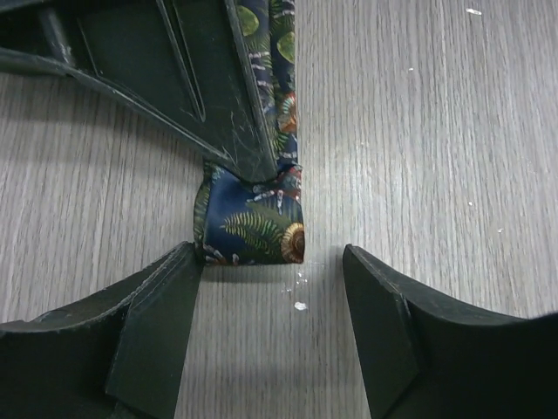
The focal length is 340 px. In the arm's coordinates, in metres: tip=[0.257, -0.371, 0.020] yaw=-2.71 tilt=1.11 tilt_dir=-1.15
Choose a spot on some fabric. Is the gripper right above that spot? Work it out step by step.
Fabric: at (247, 224)
Spot straight below the gripper: (272, 253)
Error right in the picture ≈ -0.010 m
Error up in the picture ≈ 0.009 m
Picture right, in the arm's axes = (cos(yaw), sin(yaw)) = (cos(-2.71), sin(-2.71)) = (-0.908, -0.418)
Picture up, in the arm's axes = (-sin(yaw), cos(yaw)) = (0.418, -0.908)
Move = error right · picture right + error up · picture up = -0.010 · (-0.908, -0.418) + 0.009 · (0.418, -0.908) = (0.013, -0.004) m
New position = tip + move = (0.257, -0.371) + (0.013, -0.004) = (0.270, -0.375) m
Length of the move = √(0.013² + (-0.004)²) = 0.014 m
Lined up (within 0.02 m)? 0.014 < 0.02, so yes
